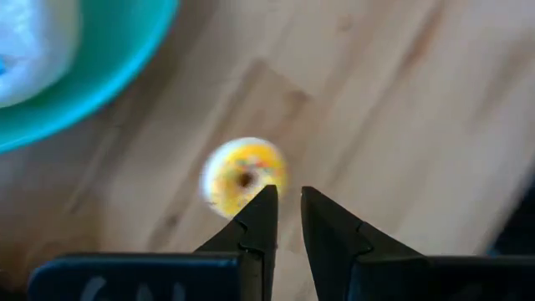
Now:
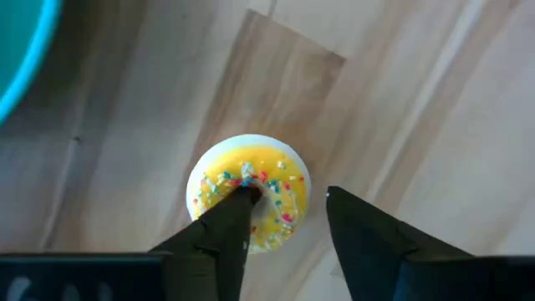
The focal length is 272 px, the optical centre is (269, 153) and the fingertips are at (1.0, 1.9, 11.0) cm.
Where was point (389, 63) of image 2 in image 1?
[338, 100]
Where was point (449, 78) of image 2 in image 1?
[379, 109]
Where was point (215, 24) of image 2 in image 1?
[233, 65]
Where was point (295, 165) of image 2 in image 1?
[279, 159]
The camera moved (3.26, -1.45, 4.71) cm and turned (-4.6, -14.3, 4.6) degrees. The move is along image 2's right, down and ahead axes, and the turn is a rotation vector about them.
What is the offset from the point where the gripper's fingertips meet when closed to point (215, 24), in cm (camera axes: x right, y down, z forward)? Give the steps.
Same point in image 1: (233, 65)
Lens distortion: small
Corrected for the turn = (233, 65) rotated by (4.6, 14.3, -4.6) degrees = (293, 41)
Shift in x = 293 - 215 = 78 px
Pixels from centre = 293 - 269 = 24 px
Depth = (focal length · move right - pixels from centre · move ahead) / shift = (272 · 3.26 - 24 · 4.71) / 78 = (886.72 - 113.04) / 78 = 773.68 / 78 = 9.9 cm
Right of the camera = (x - centre x) · depth / focal length = (215 - 269) · 9.9 / 272 = -2.0 cm
Down from the camera = (y - centre y) · depth / focal length = (24 - 153) · 9.9 / 272 = -4.7 cm
Offset = (right, down, depth) - fingertips = (-2.0, -4.7, 9.9) - (1.0, 1.9, 11.0) = (-3.0, -6.6, -1.1) cm
Between the fingers? no
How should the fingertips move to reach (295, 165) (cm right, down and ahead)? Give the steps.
Same point in image 1: (279, 159)
Lens distortion: small
Corrected for the turn = (279, 159) rotated by (4.6, 14.3, -4.6) degrees = (349, 133)
Shift in x = 349 - 295 = 54 px
Pixels from centre = 349 - 269 = 80 px
Depth = (focal length · move right - pixels from centre · move ahead) / shift = (272 · 3.26 - 80 · 4.71) / 54 = (886.72 - 376.8) / 54 = 509.92 / 54 = 9.4 cm
Right of the camera = (x - centre x) · depth / focal length = (295 - 269) · 9.4 / 272 = 0.9 cm
Down from the camera = (y - centre y) · depth / focal length = (165 - 153) · 9.4 / 272 = 0.4 cm
Offset = (right, down, depth) - fingertips = (0.9, 0.4, 9.4) - (1.0, 1.9, 11.0) = (-0.1, -1.5, -1.6) cm
Between the fingers? no
